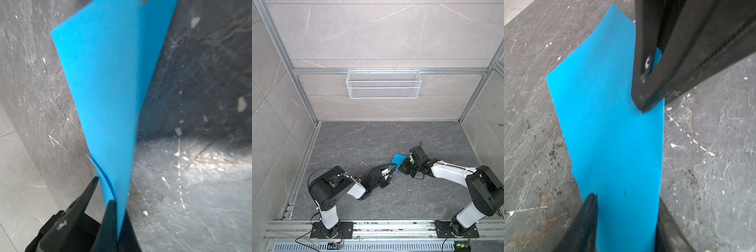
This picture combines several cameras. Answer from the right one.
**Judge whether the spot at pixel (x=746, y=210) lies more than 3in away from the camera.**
yes

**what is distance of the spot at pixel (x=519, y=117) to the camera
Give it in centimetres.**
19.0cm

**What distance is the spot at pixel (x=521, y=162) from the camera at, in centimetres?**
15.9cm

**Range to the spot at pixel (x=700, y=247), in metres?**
0.100m

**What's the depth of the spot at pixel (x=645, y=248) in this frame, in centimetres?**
8.3cm

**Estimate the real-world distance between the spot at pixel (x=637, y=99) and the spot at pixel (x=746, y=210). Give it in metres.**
0.090m

